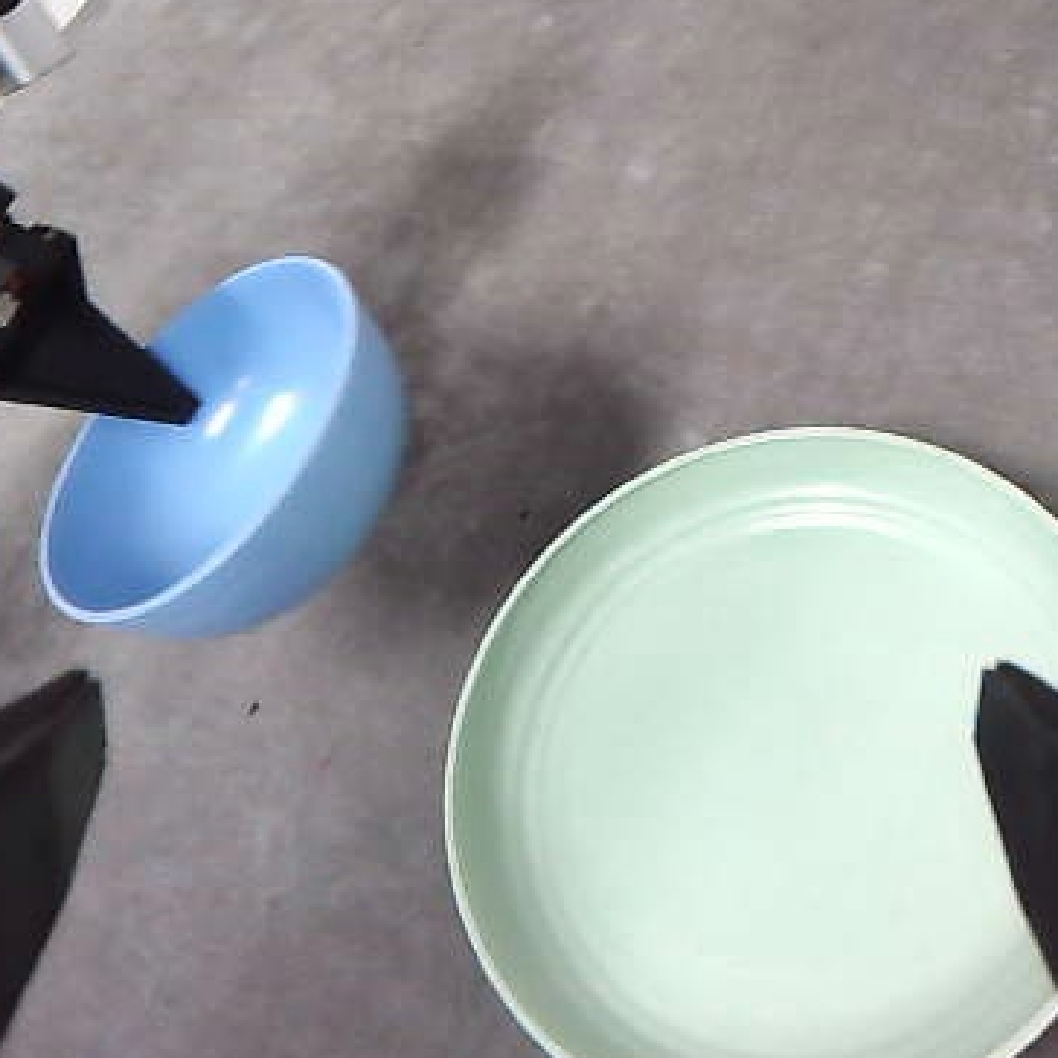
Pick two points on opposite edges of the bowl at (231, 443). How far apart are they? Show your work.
Physical size ≈ 12.5 cm
Edges: (111, 627), (362, 306)
Size in pixels = √((362 − 111)² + (627 − 306)²) = 407 px
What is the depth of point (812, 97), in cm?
53.5
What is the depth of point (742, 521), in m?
0.420
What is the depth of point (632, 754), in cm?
39.4
